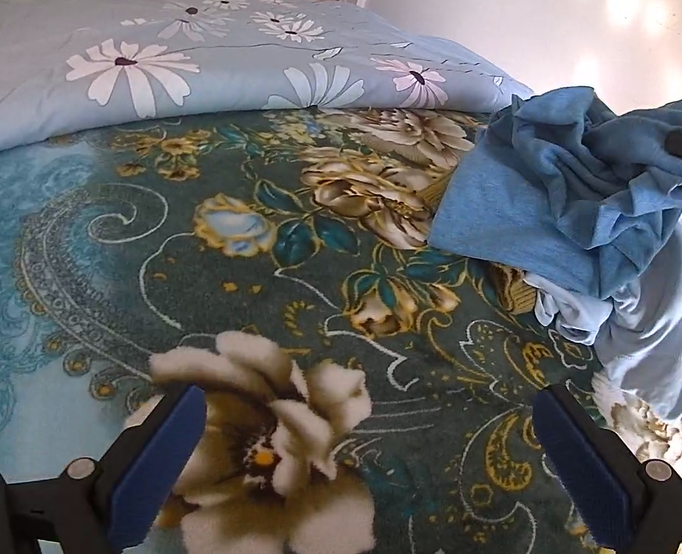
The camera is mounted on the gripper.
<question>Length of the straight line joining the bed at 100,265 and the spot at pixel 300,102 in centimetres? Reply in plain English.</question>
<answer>The straight-line distance between the bed at 100,265 and the spot at pixel 300,102 is 36.9 cm.</answer>
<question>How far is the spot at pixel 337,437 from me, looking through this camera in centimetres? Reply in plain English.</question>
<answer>In this image, the depth of the spot at pixel 337,437 is roughly 22.9 cm.</answer>
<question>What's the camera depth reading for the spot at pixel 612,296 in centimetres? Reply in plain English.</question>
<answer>The depth of the spot at pixel 612,296 is 30.2 cm.</answer>
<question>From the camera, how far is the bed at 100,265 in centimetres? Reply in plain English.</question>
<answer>The depth at the bed at 100,265 is 27.4 cm.</answer>
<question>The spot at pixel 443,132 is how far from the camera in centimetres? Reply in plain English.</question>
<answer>The depth of the spot at pixel 443,132 is 61.7 cm.</answer>
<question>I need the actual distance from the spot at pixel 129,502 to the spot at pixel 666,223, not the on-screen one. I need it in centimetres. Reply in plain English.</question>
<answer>A straight line from the spot at pixel 129,502 to the spot at pixel 666,223 would be 38.4 cm long.</answer>
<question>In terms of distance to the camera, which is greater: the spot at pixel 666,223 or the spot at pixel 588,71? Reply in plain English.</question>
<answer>Checking the spot at pixel 666,223 against the spot at pixel 588,71, the farther from the camera turns out to be the spot at pixel 588,71.</answer>
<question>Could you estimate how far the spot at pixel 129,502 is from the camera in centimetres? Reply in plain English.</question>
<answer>In camera coordinates, the spot at pixel 129,502 has a depth of 6.6 cm.</answer>
